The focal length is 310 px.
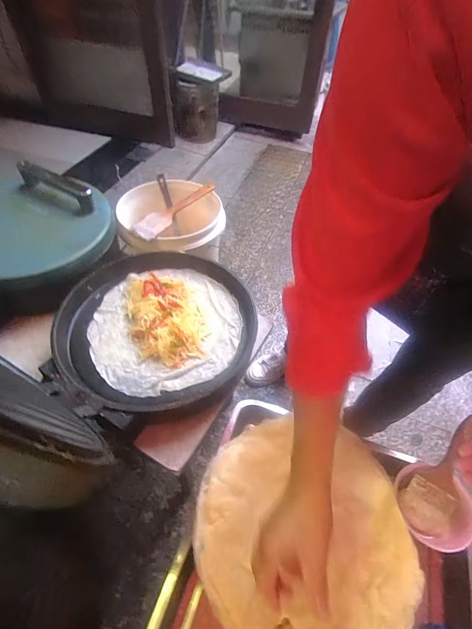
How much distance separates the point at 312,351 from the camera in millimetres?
314

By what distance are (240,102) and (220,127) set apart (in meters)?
0.21

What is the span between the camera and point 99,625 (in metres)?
0.68

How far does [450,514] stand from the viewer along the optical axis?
457 mm

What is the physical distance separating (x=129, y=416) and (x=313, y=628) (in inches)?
13.76

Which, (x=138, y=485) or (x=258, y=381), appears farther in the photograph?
(x=258, y=381)

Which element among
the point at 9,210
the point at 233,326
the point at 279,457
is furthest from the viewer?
the point at 9,210

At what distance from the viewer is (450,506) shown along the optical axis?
46.1 centimetres

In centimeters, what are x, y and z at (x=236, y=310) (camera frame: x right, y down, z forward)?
(0.1, -0.7, 62.7)

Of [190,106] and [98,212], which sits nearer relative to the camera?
[98,212]

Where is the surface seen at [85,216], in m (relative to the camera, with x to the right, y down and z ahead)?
(-0.328, -0.213, 0.689)

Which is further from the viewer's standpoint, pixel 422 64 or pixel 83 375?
pixel 83 375

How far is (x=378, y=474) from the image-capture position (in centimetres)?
47.6

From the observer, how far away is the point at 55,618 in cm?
66.2

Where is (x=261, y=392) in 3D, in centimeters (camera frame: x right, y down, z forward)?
(8.3, 25.6, 102.8)

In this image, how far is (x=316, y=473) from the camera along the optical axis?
11.92 inches

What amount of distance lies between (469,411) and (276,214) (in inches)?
51.02

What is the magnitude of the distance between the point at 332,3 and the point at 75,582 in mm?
3117

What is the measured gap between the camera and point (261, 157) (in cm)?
217.2

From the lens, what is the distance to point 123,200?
33.35 inches

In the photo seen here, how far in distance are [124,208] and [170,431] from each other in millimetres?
625

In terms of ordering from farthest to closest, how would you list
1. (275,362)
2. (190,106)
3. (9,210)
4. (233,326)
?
(190,106), (275,362), (9,210), (233,326)

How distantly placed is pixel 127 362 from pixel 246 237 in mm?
1155
